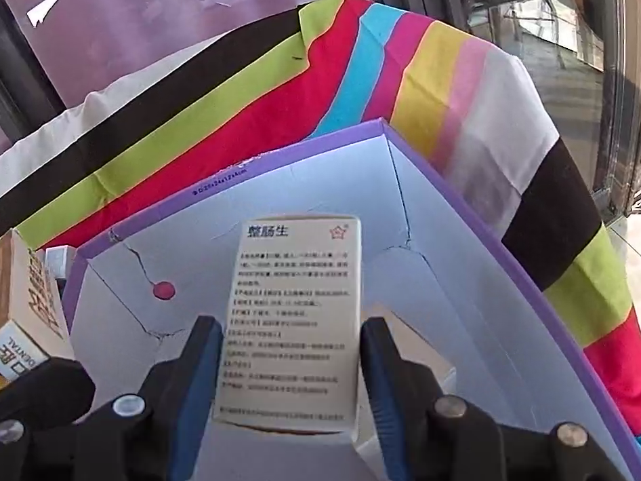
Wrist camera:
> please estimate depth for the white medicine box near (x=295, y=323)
11.4 cm
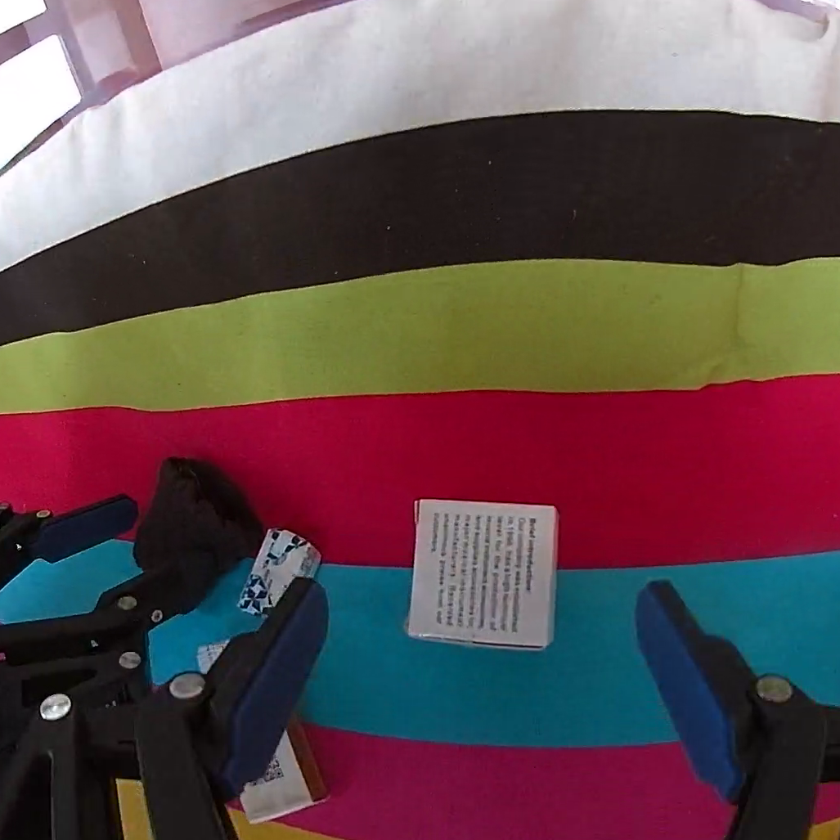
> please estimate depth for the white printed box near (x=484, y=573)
13.8 cm
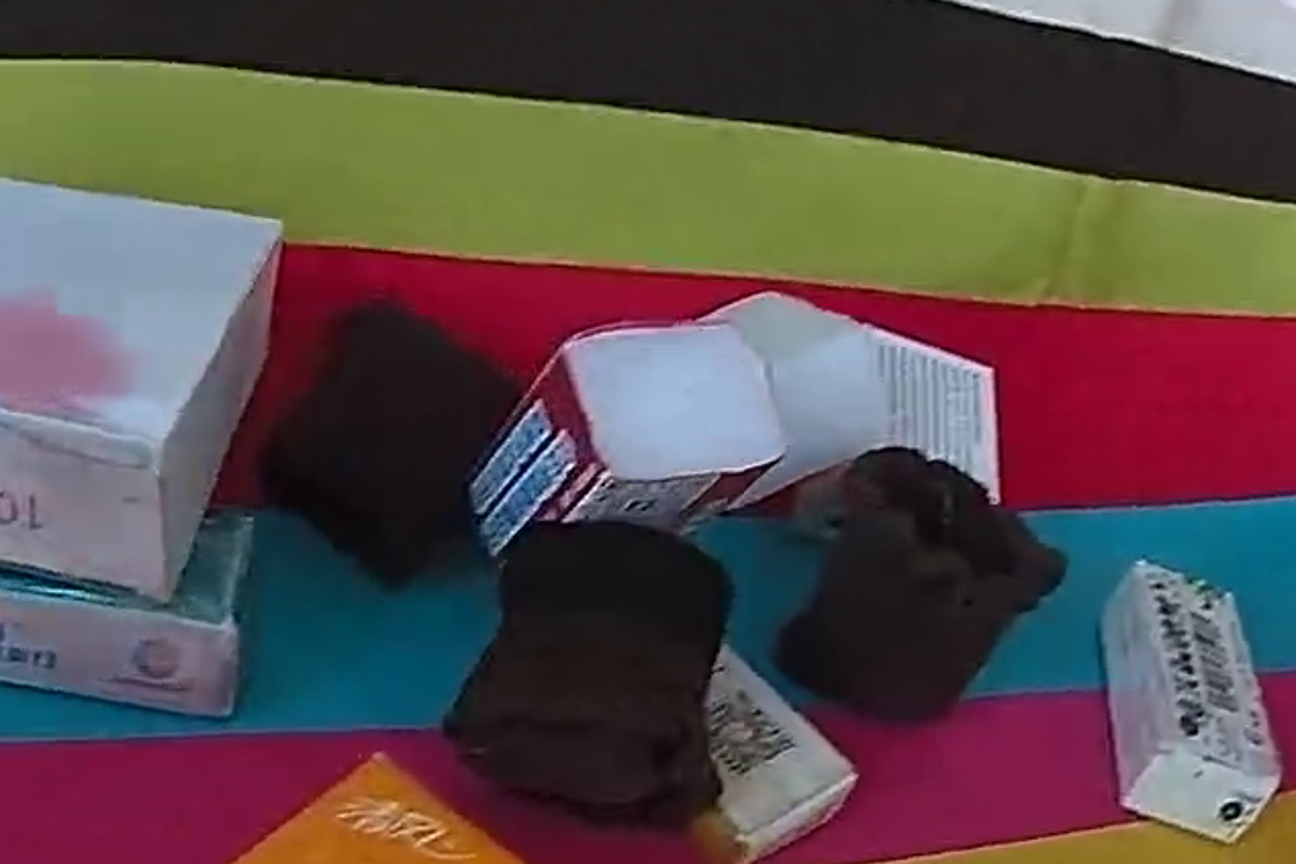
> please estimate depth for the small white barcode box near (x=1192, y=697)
26.2 cm
